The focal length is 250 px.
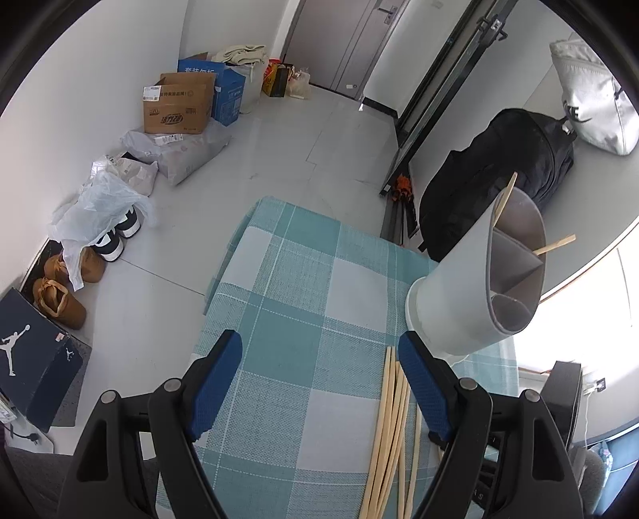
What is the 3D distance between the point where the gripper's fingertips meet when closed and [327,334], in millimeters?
100

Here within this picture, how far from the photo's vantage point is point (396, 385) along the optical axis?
217mm

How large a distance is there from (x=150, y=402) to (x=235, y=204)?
0.839 metres

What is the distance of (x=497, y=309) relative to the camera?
7.24 inches

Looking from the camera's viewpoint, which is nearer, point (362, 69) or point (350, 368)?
point (350, 368)

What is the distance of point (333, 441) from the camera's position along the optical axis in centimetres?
17.5

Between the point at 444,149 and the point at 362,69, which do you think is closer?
the point at 444,149

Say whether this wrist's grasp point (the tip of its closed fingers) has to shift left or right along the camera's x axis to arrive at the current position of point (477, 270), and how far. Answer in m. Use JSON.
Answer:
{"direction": "right", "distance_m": 0.127}

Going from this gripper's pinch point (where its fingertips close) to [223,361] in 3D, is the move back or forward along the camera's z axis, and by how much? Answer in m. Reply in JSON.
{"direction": "back", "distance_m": 0.041}

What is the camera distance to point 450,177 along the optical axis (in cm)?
53.2

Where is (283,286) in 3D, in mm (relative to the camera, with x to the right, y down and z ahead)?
(-34, 14, 237)

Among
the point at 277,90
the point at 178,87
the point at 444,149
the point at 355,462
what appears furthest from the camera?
the point at 277,90

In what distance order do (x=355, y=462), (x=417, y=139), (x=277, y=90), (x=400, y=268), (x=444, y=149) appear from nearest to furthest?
(x=355, y=462) < (x=400, y=268) < (x=417, y=139) < (x=444, y=149) < (x=277, y=90)

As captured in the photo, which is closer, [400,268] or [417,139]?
[400,268]

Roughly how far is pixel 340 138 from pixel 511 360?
1402mm

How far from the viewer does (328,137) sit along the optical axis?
128.1cm

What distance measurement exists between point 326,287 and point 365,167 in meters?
1.135

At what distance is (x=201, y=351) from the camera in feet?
0.586

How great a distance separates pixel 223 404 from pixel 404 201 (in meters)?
1.110

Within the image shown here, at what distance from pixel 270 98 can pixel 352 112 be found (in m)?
0.683

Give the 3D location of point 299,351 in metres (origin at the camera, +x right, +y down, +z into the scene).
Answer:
(-0.017, 0.069, 0.210)

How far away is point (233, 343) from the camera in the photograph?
0.336 ft

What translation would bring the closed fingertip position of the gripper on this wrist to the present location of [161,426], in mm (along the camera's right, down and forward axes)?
(-45, 10, -81)

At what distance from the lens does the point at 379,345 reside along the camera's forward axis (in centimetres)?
23.9

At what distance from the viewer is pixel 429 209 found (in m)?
0.585

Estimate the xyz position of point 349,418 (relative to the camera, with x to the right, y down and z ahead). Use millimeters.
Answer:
(27, 130, 190)

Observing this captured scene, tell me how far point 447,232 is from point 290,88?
5.400 feet
